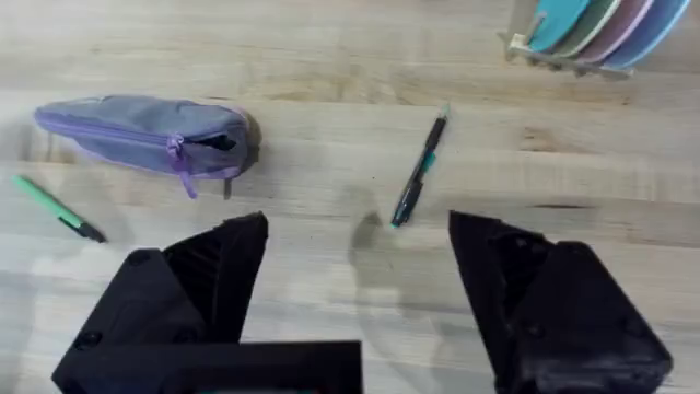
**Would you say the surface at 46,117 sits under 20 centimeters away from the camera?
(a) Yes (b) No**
(b) No

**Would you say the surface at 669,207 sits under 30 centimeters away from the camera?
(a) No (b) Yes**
(a) No

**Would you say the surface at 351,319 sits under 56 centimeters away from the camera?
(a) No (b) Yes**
(b) Yes

